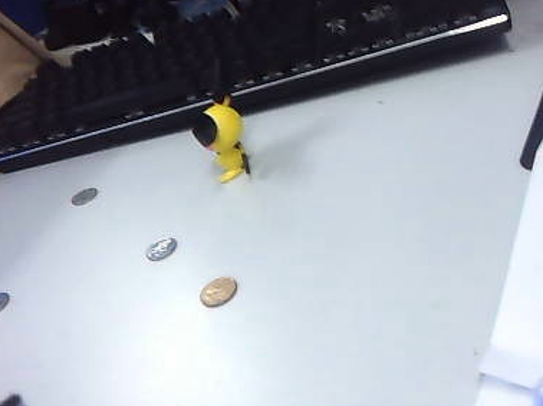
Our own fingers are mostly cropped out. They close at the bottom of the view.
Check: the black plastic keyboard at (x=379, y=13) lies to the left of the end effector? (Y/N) N.
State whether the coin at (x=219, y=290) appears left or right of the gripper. From what I can see, left.
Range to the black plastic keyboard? I'd say 49.2cm.
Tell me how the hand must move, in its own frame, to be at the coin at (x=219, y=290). Shift 6.1cm left, 16.3cm down and 19.1cm forward.
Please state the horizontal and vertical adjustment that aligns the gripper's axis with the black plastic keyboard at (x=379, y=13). It's 2.7cm right and 8.9cm down.
